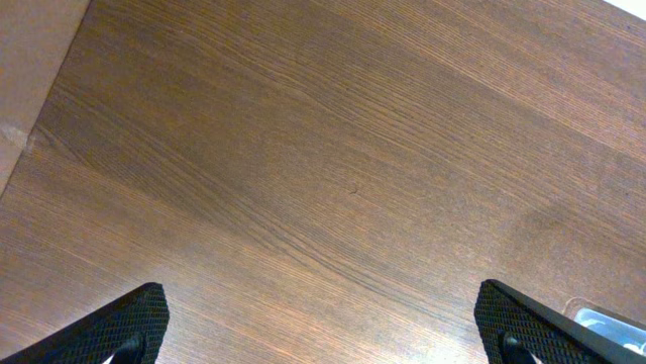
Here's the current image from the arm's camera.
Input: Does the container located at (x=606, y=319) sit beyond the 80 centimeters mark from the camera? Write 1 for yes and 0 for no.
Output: 0
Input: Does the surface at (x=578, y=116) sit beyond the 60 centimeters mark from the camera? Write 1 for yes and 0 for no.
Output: 0
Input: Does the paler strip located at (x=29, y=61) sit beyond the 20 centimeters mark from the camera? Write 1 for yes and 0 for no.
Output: 1
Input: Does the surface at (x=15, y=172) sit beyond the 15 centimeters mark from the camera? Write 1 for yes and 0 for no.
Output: 1
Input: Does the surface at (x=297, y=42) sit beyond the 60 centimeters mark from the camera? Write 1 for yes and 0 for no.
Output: 0
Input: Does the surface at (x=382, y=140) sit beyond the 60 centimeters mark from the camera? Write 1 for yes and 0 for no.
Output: 0
